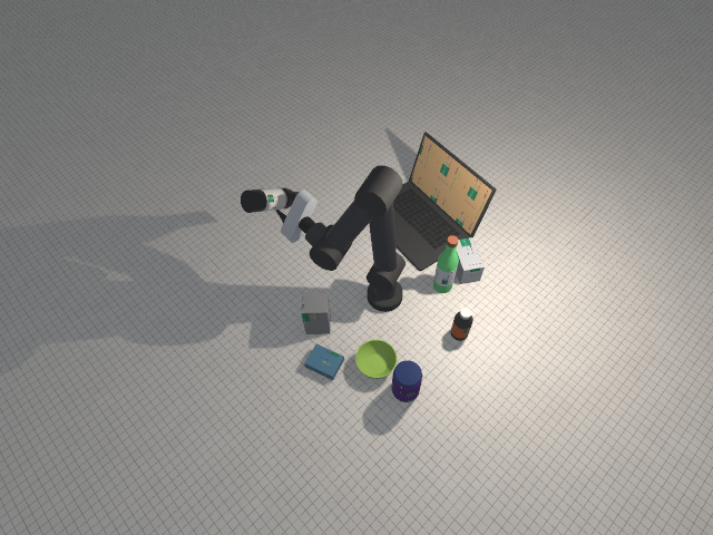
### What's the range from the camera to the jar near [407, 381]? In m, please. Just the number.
1.23

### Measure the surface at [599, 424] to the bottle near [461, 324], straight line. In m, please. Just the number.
0.43

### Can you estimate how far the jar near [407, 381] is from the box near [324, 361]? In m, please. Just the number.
0.26

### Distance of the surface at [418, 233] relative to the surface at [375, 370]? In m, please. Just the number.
0.51

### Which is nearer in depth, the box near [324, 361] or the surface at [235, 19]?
box near [324, 361]

